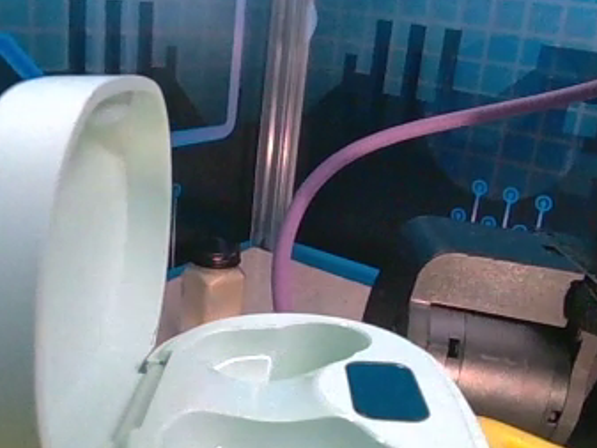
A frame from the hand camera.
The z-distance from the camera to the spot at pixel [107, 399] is 7.8 centimeters.
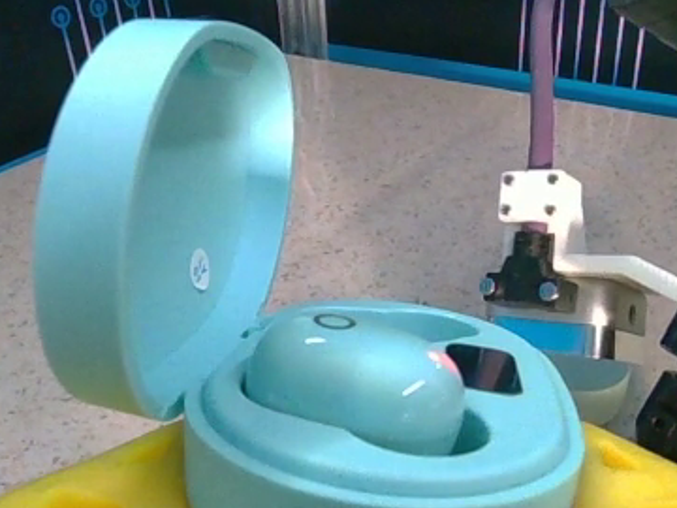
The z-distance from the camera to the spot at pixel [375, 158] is 52.1 centimeters.
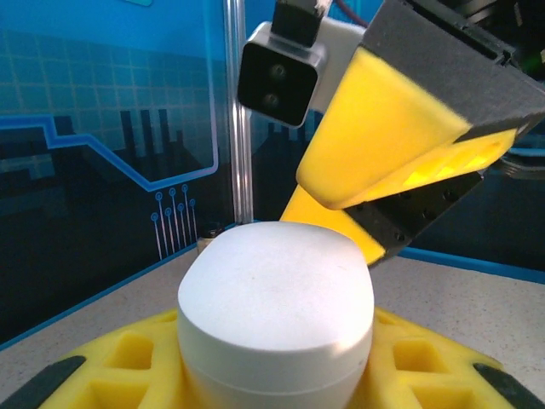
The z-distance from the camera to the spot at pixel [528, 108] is 8.1 centimeters.
